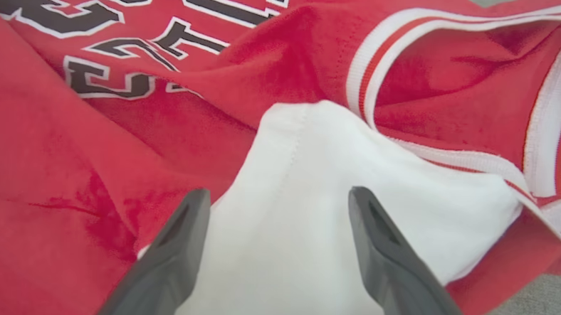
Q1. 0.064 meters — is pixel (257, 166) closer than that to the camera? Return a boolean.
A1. false

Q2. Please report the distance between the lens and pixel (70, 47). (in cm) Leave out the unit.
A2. 15.5

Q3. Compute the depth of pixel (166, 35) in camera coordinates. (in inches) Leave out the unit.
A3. 7.1

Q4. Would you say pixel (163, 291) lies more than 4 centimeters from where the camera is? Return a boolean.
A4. true

